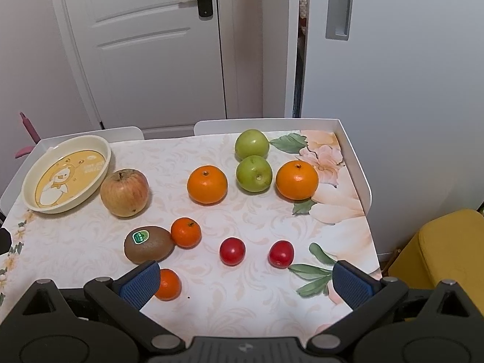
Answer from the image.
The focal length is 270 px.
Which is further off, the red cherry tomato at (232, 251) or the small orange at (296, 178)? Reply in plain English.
Ranking the red cherry tomato at (232, 251) and the small orange at (296, 178) by depth, the farther comes out as the small orange.
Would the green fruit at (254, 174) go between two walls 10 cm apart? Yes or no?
Yes.
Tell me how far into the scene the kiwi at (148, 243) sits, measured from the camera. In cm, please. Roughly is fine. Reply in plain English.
The camera sees the kiwi at (148, 243) at a depth of 32 cm.
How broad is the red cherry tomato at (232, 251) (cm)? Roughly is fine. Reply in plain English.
To fit around the red cherry tomato at (232, 251), the fingers should spread 3 cm.
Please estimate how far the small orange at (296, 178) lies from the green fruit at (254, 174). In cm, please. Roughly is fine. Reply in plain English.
Taking depth into account, the small orange at (296, 178) and the green fruit at (254, 174) are 6 cm apart.
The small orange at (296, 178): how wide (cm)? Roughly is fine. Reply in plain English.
Side to side, the width of the small orange at (296, 178) is about 6 cm.
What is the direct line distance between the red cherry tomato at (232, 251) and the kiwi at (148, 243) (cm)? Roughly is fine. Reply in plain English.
The actual distance between the red cherry tomato at (232, 251) and the kiwi at (148, 243) is close to 10 cm.
